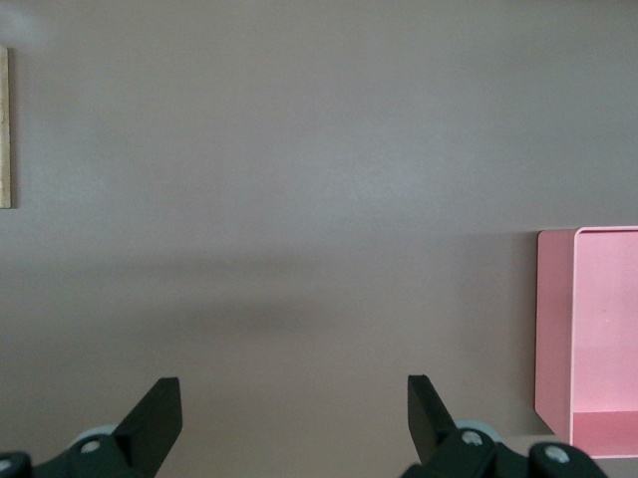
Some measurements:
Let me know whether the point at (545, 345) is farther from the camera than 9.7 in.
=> Yes
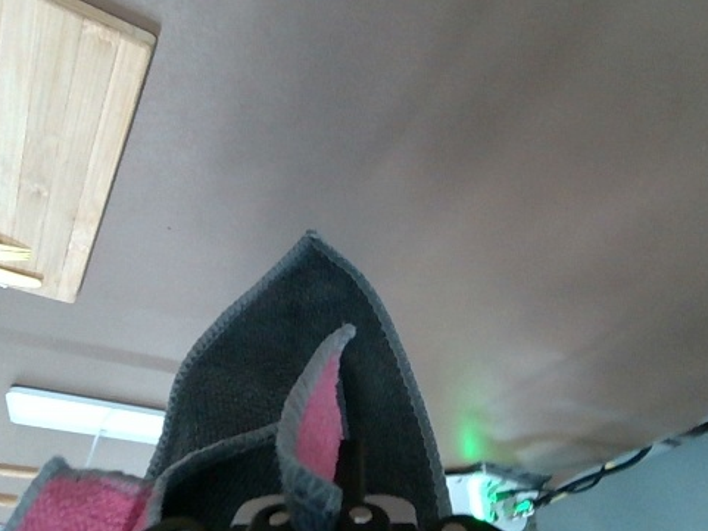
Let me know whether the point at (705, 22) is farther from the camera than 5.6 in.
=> Yes
